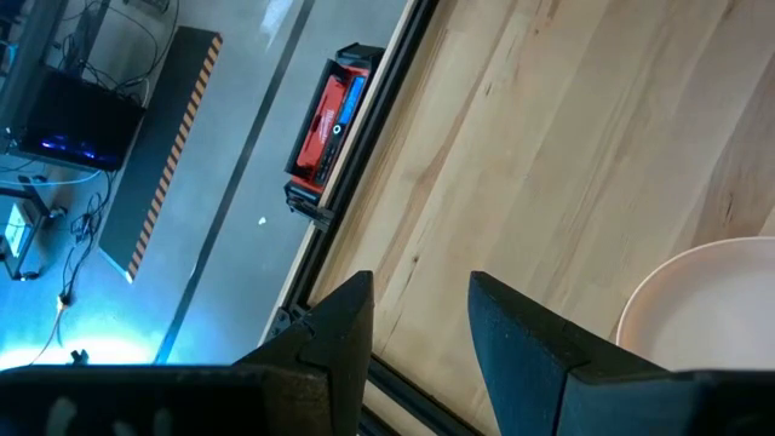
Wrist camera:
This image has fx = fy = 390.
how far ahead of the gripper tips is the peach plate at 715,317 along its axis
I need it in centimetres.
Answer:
16.0 cm
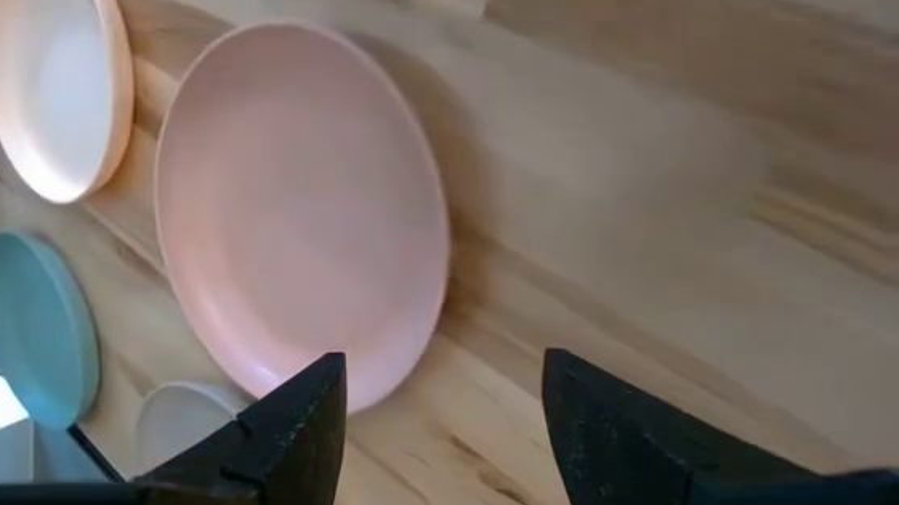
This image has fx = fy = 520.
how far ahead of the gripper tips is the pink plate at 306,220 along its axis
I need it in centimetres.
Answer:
18.3 cm
